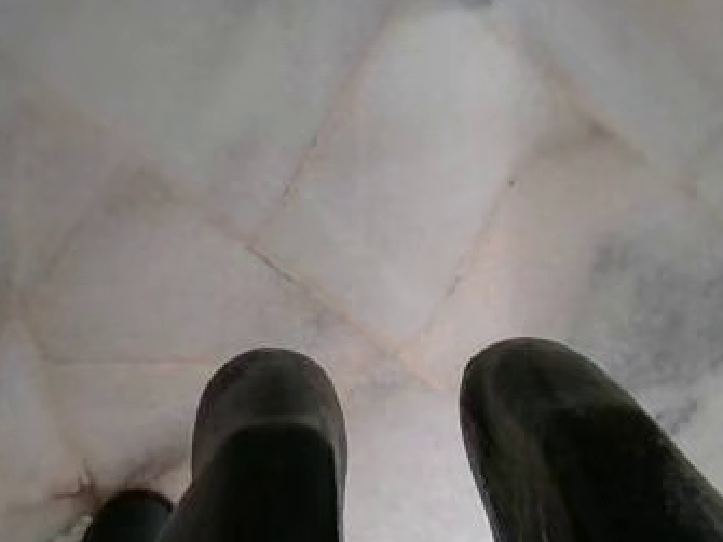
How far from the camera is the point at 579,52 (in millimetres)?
739

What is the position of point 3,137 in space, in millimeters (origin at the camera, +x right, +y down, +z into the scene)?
(-267, -100, 634)

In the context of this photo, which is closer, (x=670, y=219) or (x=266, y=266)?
(x=266, y=266)

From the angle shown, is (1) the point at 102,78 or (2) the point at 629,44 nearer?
(1) the point at 102,78

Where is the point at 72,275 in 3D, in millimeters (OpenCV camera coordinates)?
(-215, 3, 630)

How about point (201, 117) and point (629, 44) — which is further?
point (629, 44)

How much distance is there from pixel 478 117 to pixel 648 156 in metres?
0.15

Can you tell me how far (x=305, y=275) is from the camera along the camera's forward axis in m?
0.67

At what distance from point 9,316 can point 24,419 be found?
7.7 centimetres

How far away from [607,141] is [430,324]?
212mm

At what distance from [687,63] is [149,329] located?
0.49m

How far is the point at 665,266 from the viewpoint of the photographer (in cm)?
73.3

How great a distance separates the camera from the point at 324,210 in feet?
2.22

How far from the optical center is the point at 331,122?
68.7 centimetres

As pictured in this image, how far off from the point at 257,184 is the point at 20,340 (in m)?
0.21

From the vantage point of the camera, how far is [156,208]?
25.59 inches

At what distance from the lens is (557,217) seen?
718mm

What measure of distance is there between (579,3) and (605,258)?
20.9 centimetres

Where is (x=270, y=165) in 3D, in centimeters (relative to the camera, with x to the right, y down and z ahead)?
(-7.1, -8.1, 67.2)

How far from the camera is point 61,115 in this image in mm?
644

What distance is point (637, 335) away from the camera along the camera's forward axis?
2.364 ft
